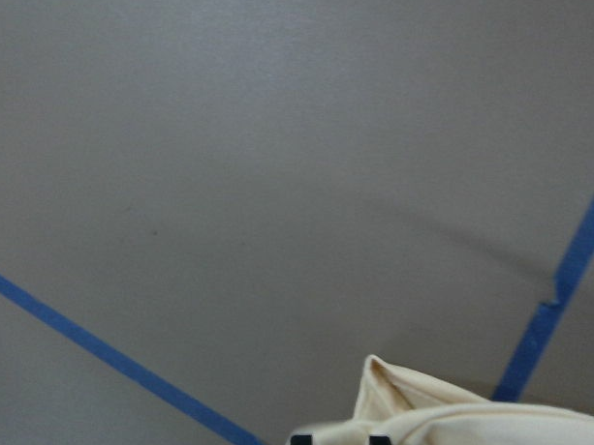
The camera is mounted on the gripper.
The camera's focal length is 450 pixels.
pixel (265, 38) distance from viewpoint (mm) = 228
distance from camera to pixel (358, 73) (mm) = 214
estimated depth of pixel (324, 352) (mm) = 219
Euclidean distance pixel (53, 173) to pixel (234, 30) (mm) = 136
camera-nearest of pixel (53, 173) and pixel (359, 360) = pixel (359, 360)
